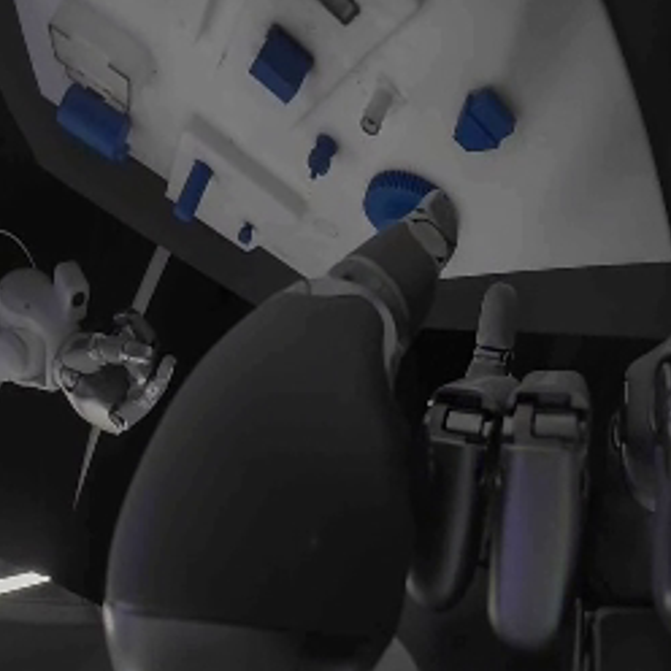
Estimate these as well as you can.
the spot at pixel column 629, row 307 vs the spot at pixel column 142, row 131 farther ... the spot at pixel column 142, row 131
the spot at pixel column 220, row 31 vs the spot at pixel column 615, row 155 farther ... the spot at pixel column 220, row 31
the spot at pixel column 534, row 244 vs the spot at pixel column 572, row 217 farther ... the spot at pixel column 534, row 244
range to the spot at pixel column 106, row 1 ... 162 mm
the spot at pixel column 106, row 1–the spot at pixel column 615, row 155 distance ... 278 mm
